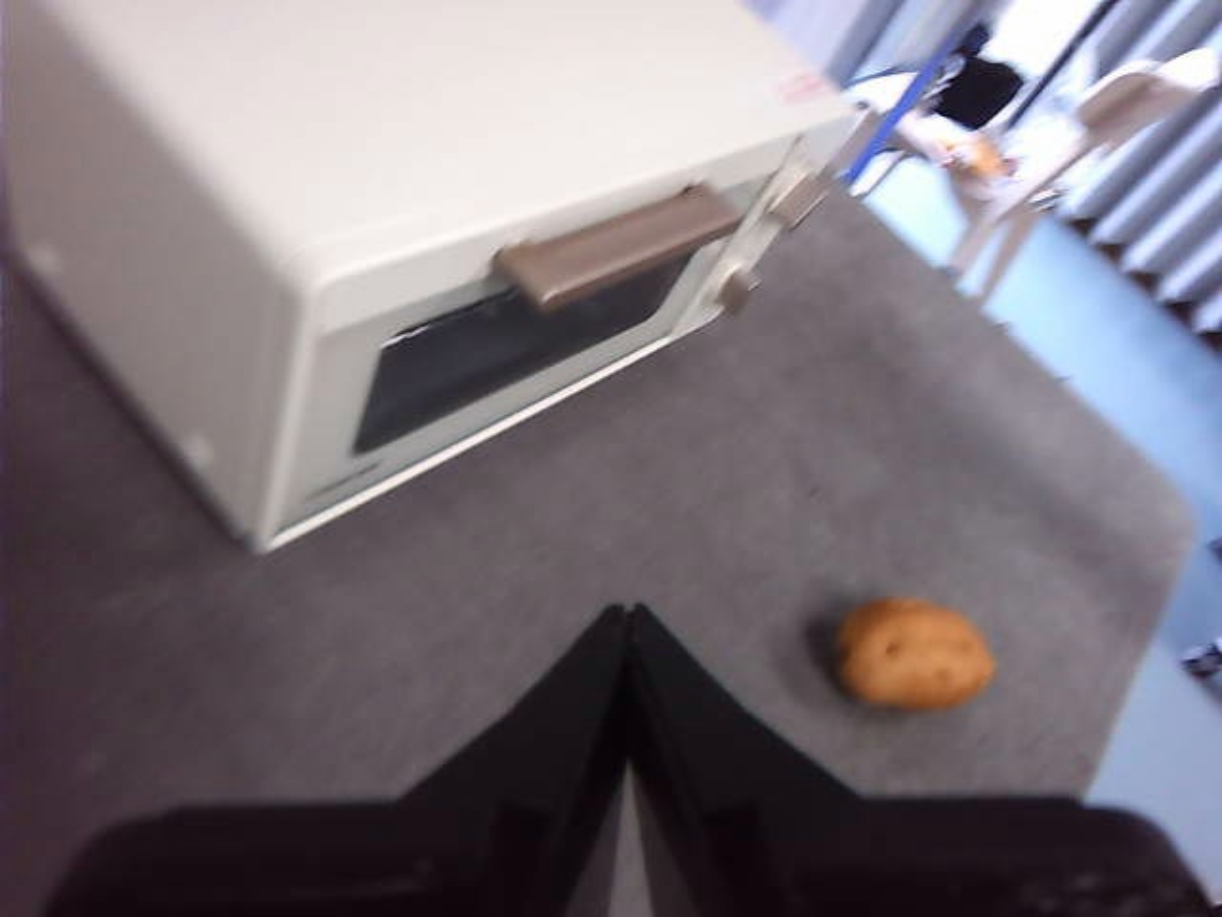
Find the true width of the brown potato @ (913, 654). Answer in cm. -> Around 6.2 cm across.
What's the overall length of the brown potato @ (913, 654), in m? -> Maybe 0.089 m.
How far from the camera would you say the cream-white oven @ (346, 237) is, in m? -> 0.274 m, roughly.
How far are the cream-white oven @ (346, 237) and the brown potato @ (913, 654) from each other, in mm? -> My estimate is 367 mm.
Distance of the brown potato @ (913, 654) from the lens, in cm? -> I'd estimate 48.0 cm.
